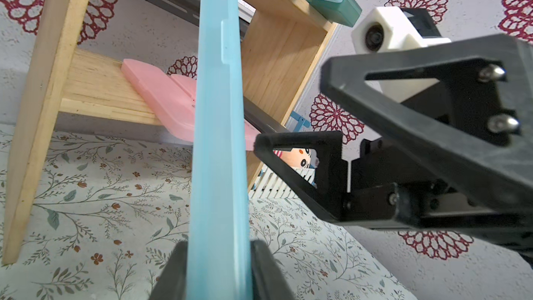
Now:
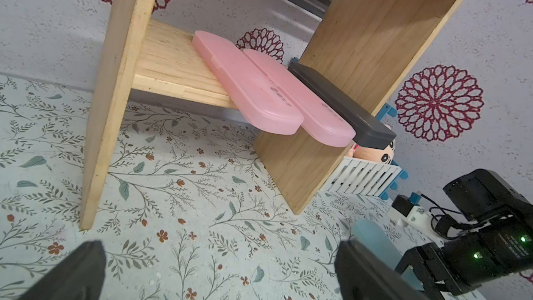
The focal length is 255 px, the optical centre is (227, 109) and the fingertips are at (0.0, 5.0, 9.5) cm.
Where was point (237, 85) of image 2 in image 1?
[161, 103]
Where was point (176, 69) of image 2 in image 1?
[104, 93]
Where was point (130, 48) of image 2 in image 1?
[56, 75]
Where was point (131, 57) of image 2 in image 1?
[58, 82]
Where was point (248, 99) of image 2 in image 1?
[170, 115]
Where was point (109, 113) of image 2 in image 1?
[35, 136]
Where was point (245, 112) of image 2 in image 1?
[169, 127]
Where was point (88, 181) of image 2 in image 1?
[12, 210]
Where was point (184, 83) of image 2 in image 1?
[112, 105]
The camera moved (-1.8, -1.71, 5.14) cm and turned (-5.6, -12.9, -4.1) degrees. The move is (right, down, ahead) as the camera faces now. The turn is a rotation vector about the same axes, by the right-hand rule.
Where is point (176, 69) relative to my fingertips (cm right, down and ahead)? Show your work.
In image 1: (104, 93)
Lens distortion: small
Corrected for the turn = (104, 93) rotated by (5.6, 12.9, 4.1) degrees = (170, 64)
Shift in x = 170 − 176 = -6 px, too small to triangulate
Depth by eye ≈ 28.5 cm
Right of the camera ≈ -5.7 cm
Down from the camera ≈ -4.2 cm
From the fingertips = (right, down, depth) − fingertips = (-5.7, -4.2, 28.5) − (0.0, 5.0, 9.5) = (-5.7, -9.2, 19.0) cm
Between the fingers? no
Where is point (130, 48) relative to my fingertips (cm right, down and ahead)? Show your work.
In image 1: (56, 75)
Lens distortion: small
Corrected for the turn = (56, 75) rotated by (5.6, 12.9, 4.1) degrees = (130, 45)
Shift in y = 45 − 48 = -3 px, too small to triangulate
Depth by eye ≈ 21.5 cm
Right of the camera ≈ -8.2 cm
Down from the camera ≈ -4.8 cm
From the fingertips = (right, down, depth) − fingertips = (-8.2, -4.8, 21.5) − (0.0, 5.0, 9.5) = (-8.2, -9.8, 12.0) cm
Between the fingers? no
